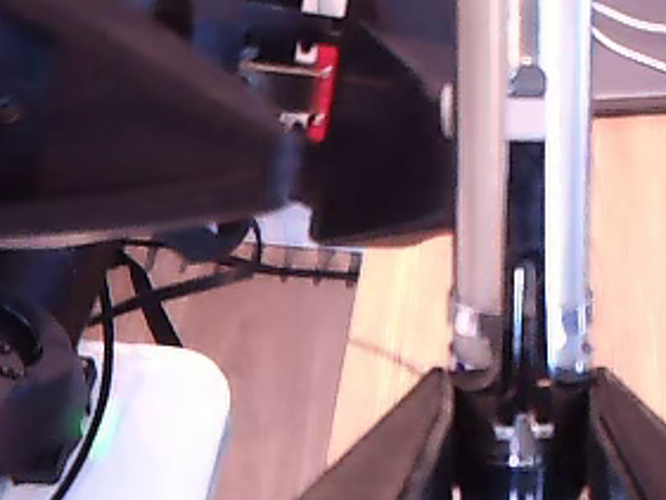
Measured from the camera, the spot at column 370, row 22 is 21.1 cm away.
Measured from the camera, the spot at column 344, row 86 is 21.8 cm away.
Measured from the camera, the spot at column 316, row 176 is 22.1 cm away.
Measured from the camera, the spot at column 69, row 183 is 18.3 cm away.
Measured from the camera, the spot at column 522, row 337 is 11.9 cm away.
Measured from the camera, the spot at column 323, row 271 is 168.6 cm away.
